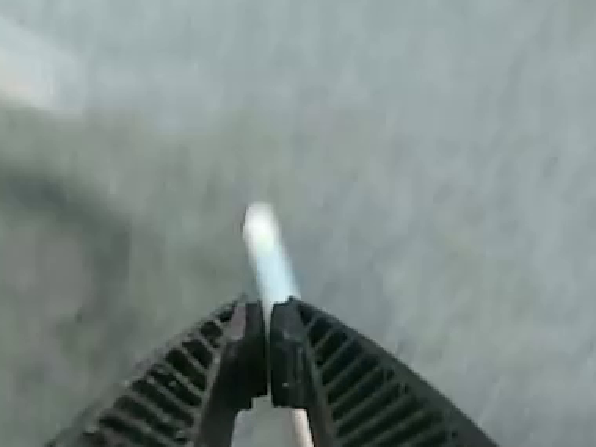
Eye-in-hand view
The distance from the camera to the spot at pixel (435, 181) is 11.1 inches.
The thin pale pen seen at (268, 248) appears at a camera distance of 10.1 inches.
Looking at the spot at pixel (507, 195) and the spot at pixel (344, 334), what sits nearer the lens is the spot at pixel (344, 334).
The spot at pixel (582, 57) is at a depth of 12.7 inches.
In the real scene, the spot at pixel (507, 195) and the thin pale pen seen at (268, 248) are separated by 4.0 inches, point to point.
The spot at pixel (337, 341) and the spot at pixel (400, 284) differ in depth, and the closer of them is the spot at pixel (337, 341).
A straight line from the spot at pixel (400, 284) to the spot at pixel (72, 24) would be 6.5 inches long.
